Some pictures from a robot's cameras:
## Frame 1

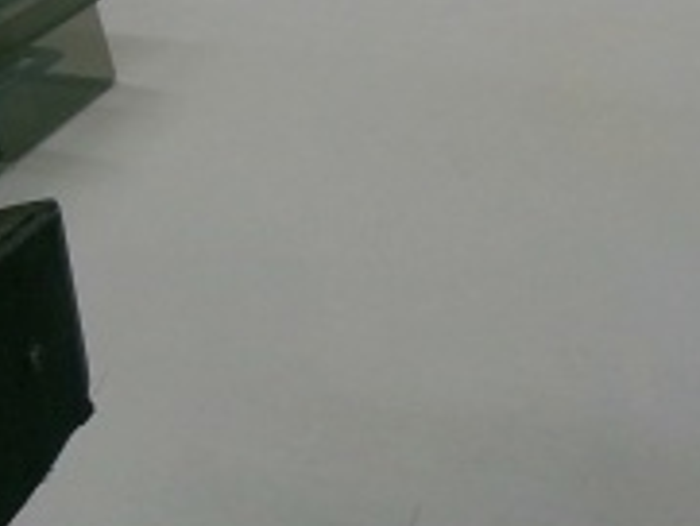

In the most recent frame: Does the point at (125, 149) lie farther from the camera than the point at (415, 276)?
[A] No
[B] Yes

B

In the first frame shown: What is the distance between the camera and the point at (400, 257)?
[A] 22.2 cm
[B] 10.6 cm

A

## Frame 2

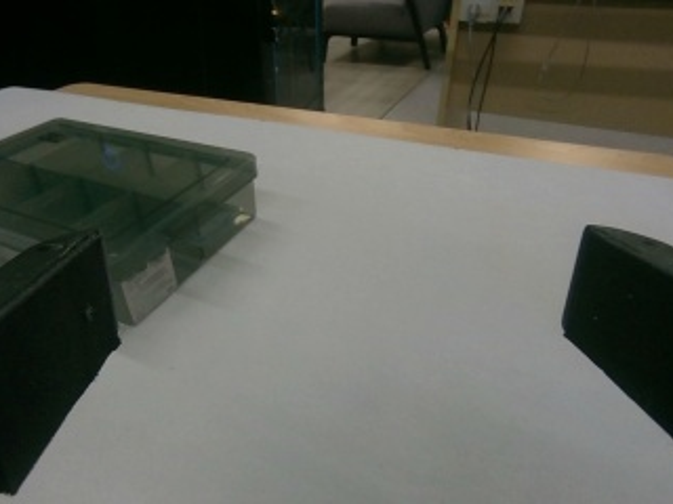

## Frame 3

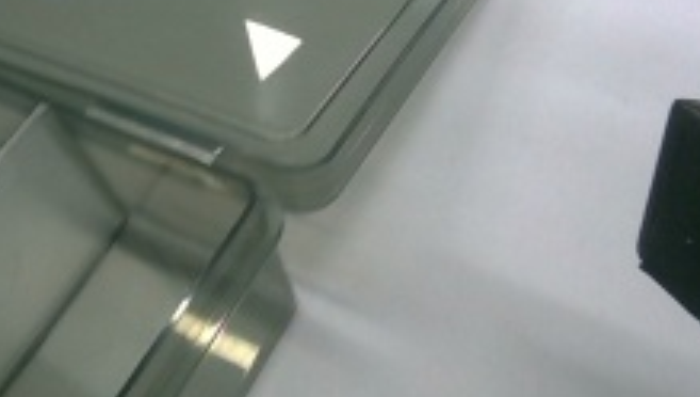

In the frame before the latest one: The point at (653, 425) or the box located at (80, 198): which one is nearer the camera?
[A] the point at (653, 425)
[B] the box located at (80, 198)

A

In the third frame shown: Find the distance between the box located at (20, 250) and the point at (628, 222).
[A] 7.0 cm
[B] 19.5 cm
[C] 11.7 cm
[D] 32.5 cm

C

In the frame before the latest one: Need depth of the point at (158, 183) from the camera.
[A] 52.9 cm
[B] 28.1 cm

B

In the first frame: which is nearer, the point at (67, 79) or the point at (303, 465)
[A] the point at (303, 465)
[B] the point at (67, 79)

A

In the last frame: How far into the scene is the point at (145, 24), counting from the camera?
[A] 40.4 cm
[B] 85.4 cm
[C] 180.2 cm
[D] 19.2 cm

D

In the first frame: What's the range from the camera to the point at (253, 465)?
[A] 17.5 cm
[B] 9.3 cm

A

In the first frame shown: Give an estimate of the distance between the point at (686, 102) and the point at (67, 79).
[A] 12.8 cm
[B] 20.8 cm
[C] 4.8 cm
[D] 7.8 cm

B

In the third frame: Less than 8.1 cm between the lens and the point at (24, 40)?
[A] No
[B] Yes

A

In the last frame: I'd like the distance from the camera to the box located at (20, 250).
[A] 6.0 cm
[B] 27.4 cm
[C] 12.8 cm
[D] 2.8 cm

C

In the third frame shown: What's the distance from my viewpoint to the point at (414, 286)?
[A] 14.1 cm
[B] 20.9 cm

A

